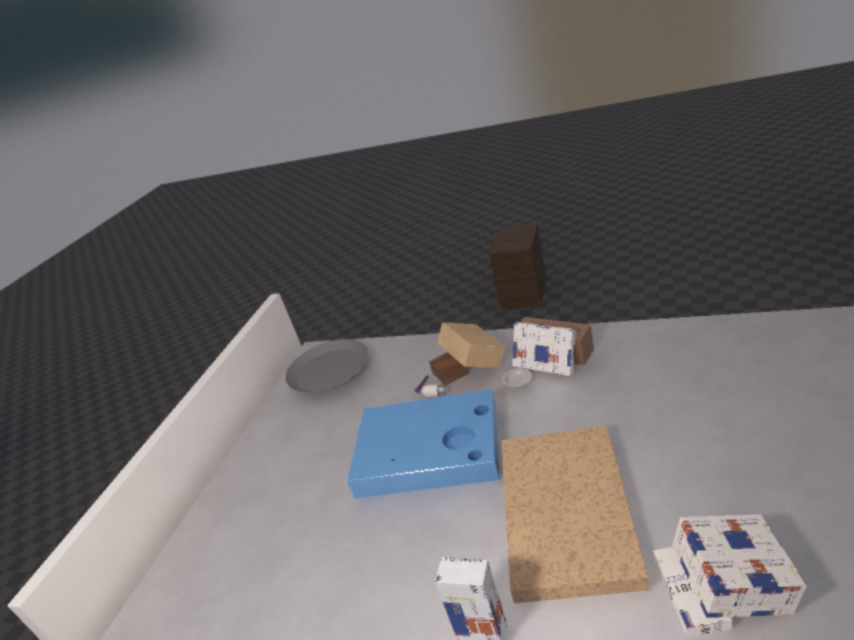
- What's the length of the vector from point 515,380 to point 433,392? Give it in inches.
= 5.6
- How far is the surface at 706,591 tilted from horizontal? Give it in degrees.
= 76
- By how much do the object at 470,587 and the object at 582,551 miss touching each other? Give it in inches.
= 1.0
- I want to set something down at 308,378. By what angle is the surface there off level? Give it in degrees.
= 0
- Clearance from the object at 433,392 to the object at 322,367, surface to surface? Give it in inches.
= 6.0
